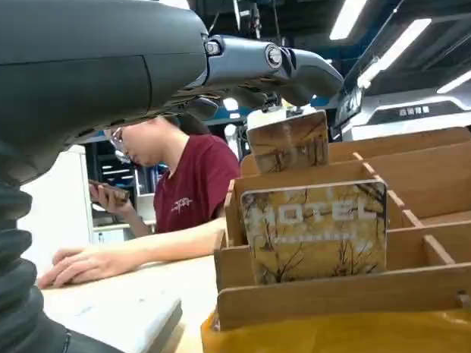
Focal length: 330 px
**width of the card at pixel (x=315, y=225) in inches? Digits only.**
2

